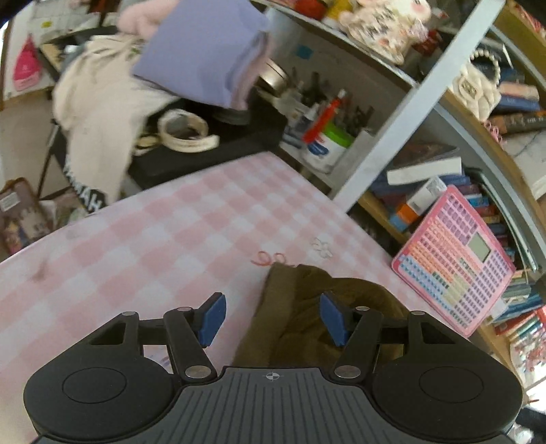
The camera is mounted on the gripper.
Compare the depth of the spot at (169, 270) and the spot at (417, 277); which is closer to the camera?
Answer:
the spot at (169, 270)
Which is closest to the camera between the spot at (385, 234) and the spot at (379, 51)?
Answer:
the spot at (379, 51)
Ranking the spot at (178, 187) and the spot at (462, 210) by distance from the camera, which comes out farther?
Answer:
the spot at (462, 210)
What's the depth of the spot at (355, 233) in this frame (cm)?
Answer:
48.1cm
